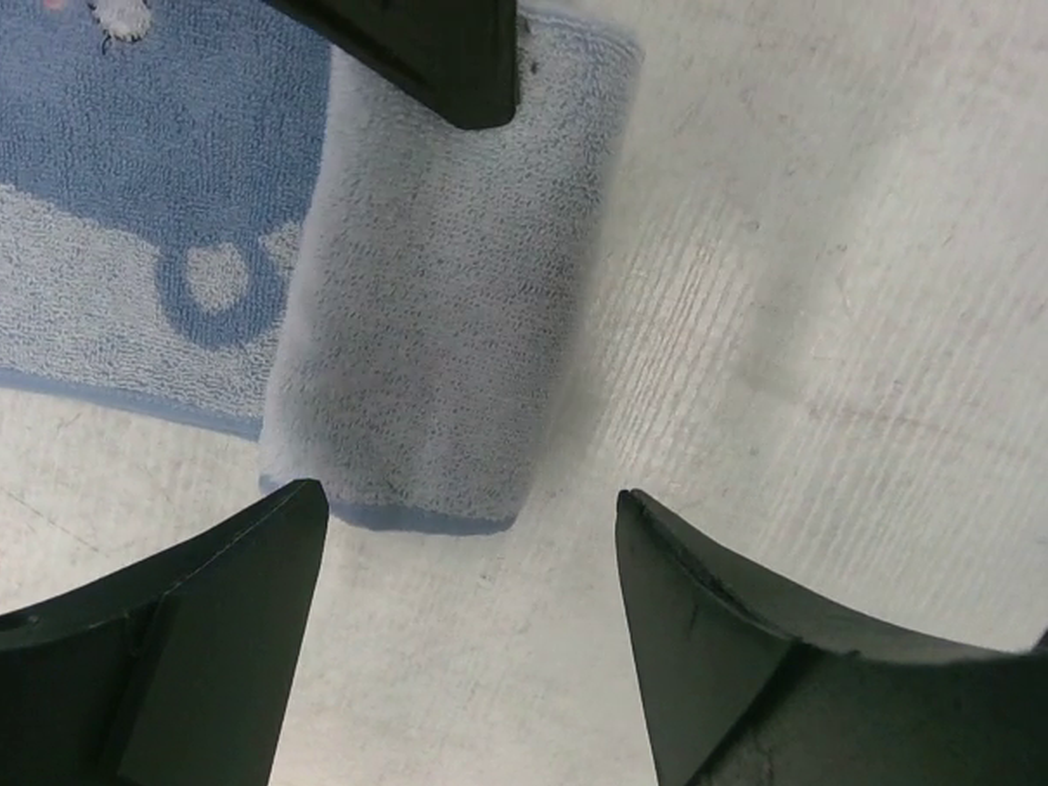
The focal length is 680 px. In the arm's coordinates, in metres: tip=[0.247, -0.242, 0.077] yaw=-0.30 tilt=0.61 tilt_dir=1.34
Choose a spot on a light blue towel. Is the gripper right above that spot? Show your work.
Light blue towel: pixel (125, 189)
Going straight down, the gripper lands at: (477, 461)
Gap right in the image ≈ -0.103 m
Gap up in the image ≈ 0.068 m
Image right, in the arm's axes = (cos(yaw), sin(yaw)) = (cos(-0.30), sin(-0.30)) = (0.955, -0.296)
Image up, in the arm's axes = (-sin(yaw), cos(yaw)) = (0.296, 0.955)
Move = gap right * image right + gap up * image up = -0.103 * (0.955, -0.296) + 0.068 * (0.296, 0.955) = (-0.078, 0.095) m
Target = tip + move = (0.247, -0.242) + (-0.078, 0.095) = (0.169, -0.147) m
Distance to move = sqrt((-0.078)^2 + 0.095^2) = 0.123 m
Lined up (within 0.02 m)? 0.123 >= 0.02, so no
